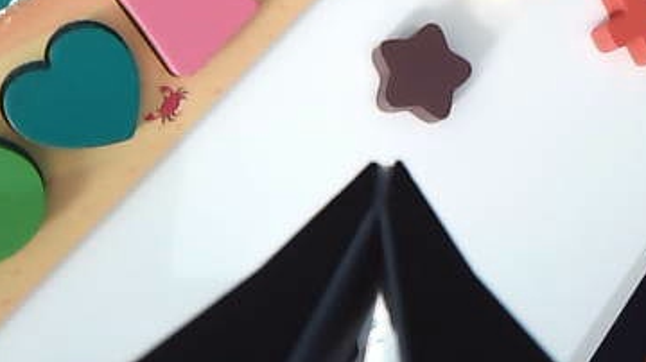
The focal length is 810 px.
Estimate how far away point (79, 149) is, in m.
0.234
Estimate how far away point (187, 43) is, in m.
0.242
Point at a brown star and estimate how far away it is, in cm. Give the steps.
Position in the image: (422, 72)
Opposite edges: (419, 30), (427, 121)
Size in the image = √((427 − 419)² + (121 − 30)²) = 91 px
True size ≈ 3.1 cm
Distance = focal length × true size / size in the image = 810 × 3.1 / 91 = 27.6 cm
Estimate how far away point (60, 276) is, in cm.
23.5
